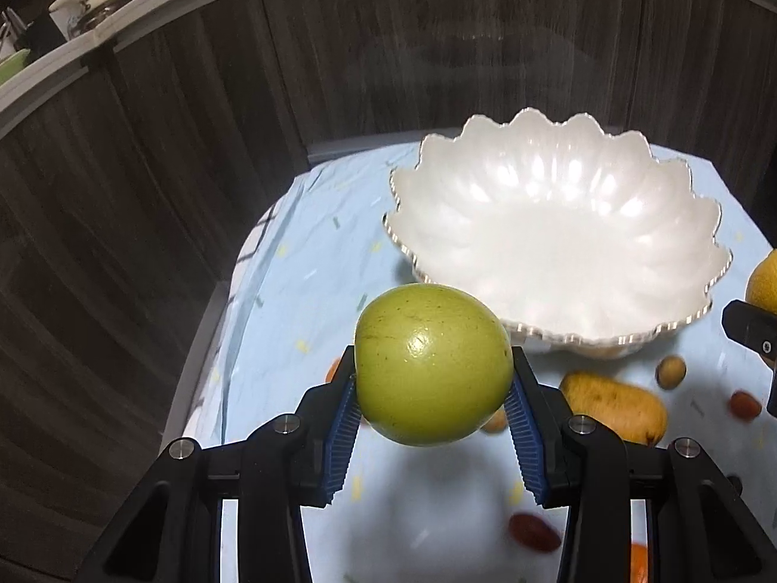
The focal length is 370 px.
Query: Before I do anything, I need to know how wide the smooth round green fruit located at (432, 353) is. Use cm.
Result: Maybe 4.0 centimeters.
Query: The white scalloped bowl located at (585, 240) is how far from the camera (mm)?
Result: Around 314 millimeters.
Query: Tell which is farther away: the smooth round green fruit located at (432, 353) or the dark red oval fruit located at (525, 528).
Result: I'd go with the dark red oval fruit.
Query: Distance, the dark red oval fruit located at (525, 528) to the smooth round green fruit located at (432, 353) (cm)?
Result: My estimate is 15.1 centimeters.
